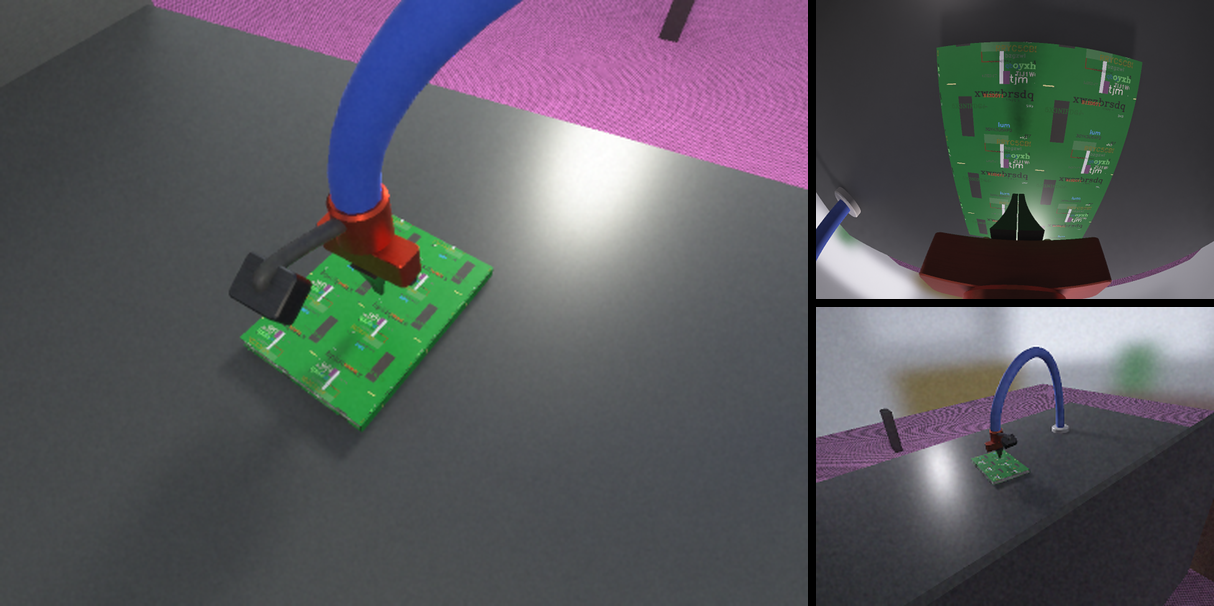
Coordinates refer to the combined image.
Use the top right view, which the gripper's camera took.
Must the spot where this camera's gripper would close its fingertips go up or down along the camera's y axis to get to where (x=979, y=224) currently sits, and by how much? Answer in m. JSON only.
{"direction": "down", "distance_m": 0.056}

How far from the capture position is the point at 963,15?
0.344 feet

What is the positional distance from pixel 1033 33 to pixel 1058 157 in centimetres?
10.1

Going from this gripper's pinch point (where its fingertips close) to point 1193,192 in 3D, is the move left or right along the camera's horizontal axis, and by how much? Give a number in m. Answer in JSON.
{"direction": "right", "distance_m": 0.281}

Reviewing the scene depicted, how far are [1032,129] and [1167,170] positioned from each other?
0.581ft

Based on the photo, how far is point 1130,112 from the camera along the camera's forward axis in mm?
115

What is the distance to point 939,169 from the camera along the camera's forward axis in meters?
0.184

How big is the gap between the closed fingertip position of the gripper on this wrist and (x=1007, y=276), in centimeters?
7.8

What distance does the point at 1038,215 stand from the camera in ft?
0.599

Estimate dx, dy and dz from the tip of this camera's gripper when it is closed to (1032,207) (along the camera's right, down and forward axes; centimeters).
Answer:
(1.5, 2.3, 3.6)

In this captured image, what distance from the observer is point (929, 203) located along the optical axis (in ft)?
0.724

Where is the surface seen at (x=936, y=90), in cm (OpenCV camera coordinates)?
(-7.1, -5.3, 13.9)

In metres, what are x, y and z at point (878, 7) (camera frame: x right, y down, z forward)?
(-0.140, -0.146, 0.094)

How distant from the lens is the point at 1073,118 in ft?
0.407

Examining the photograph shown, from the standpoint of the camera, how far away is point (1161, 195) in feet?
0.563

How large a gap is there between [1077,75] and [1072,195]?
112 millimetres

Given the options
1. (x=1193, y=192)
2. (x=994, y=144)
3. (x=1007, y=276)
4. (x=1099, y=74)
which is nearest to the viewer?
(x=1007, y=276)

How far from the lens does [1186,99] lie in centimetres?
11.0

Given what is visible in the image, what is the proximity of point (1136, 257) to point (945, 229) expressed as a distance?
39.7 centimetres

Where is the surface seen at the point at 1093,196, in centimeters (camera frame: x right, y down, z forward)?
(8.0, 4.8, 16.1)

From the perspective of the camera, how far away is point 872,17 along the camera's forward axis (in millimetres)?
100

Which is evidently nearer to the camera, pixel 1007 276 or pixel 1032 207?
pixel 1007 276

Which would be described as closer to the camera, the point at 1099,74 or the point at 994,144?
the point at 1099,74

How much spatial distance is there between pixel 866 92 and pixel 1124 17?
27.0cm

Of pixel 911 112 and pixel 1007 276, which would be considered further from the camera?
pixel 911 112

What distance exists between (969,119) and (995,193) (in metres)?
0.080

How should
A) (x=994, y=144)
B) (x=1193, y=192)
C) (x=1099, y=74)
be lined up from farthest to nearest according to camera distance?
(x=1193, y=192) > (x=994, y=144) > (x=1099, y=74)
